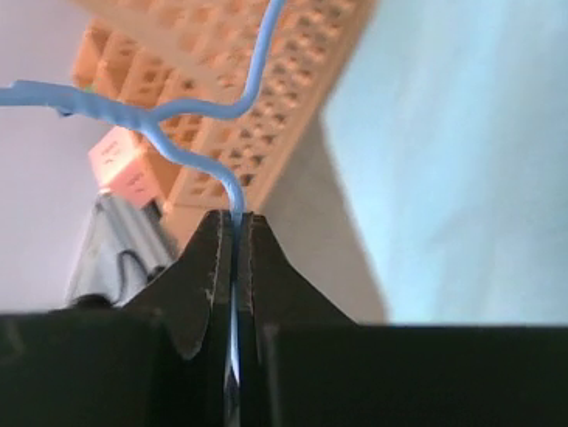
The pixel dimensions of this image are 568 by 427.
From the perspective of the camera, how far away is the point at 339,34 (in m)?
0.45

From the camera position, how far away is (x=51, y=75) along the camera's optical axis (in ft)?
2.35

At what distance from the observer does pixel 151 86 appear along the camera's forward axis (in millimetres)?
599

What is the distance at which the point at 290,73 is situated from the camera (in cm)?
45.9

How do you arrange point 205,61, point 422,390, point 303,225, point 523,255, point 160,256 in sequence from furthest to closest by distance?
point 160,256
point 303,225
point 205,61
point 523,255
point 422,390

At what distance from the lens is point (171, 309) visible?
8.8 cm

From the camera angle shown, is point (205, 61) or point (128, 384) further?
point (205, 61)

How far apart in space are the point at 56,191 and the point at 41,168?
44mm

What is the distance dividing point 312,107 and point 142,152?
0.17 metres

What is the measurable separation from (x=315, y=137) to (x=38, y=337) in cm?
46.7

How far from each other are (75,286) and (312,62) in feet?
1.97

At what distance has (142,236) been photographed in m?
0.74

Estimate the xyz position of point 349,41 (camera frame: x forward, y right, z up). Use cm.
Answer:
(46.3, 5.1, 13.3)

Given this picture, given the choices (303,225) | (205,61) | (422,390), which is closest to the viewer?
(422,390)

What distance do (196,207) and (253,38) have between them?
0.16 metres

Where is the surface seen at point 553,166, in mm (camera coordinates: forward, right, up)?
(214, 93, 16)

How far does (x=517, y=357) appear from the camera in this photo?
0.04m

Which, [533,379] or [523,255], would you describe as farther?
[523,255]

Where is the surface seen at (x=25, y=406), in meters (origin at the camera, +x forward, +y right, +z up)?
(0.032, -0.013, -0.010)

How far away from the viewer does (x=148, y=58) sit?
1.882ft

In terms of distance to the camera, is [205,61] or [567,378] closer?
[567,378]

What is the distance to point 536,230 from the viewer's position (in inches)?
8.39

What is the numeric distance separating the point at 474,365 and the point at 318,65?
1.473ft
